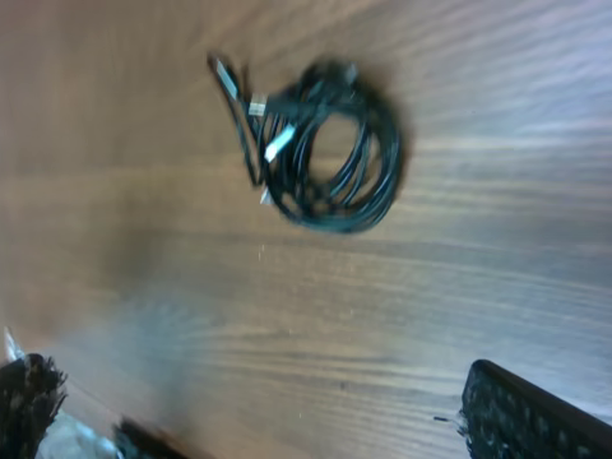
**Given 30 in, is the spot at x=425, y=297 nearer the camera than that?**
yes

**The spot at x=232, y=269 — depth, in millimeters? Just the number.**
402

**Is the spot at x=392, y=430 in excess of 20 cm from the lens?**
yes

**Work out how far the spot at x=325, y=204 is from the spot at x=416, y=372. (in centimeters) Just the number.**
14.2

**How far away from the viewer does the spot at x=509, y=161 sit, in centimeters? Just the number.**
25.7

